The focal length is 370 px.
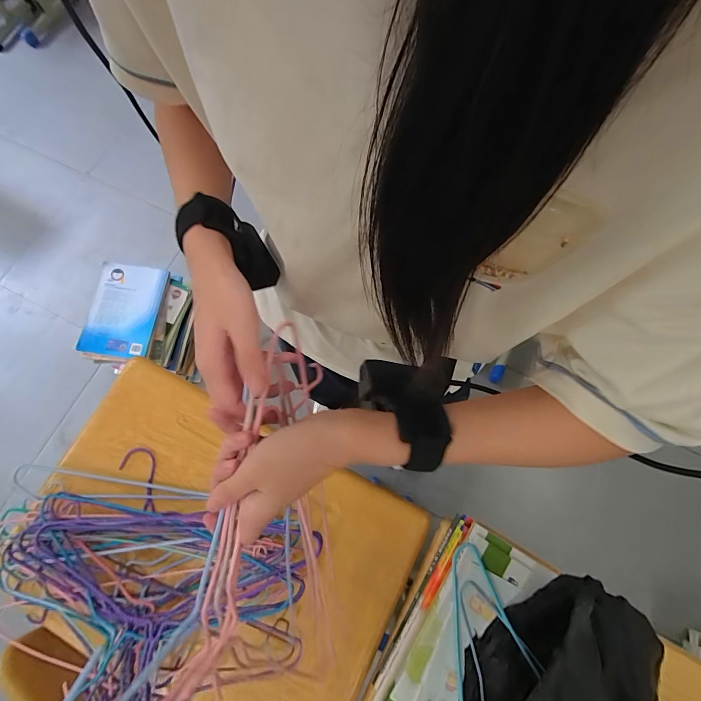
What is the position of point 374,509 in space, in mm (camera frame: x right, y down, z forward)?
(38, 249, 576)

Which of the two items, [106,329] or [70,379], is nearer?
[106,329]

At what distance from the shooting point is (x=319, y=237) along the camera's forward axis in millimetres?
254

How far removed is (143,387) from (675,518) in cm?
160.6

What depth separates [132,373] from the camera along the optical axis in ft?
2.121

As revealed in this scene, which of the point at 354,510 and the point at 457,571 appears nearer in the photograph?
the point at 457,571

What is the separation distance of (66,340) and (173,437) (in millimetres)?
1304

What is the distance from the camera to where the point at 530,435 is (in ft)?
0.860

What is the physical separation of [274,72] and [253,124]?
33 mm

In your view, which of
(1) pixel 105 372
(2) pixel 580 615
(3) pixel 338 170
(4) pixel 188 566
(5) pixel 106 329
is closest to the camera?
(3) pixel 338 170

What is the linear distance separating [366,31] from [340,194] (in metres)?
0.078

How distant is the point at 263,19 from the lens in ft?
0.540

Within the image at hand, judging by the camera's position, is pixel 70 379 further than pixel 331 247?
Yes

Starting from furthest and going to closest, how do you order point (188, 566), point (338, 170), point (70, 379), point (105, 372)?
point (70, 379) → point (105, 372) → point (188, 566) → point (338, 170)

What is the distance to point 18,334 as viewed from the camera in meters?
1.425

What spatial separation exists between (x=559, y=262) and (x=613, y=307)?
0.123ft

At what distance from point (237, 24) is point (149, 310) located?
1.111 m

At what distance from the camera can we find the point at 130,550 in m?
0.541

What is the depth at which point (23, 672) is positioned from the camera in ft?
1.718

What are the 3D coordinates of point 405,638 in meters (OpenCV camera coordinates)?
(0.075, 0.396, 0.506)

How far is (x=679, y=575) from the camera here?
45.10 inches

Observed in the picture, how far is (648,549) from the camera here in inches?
46.66

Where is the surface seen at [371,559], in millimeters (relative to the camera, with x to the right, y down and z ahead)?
(31, 315, 554)
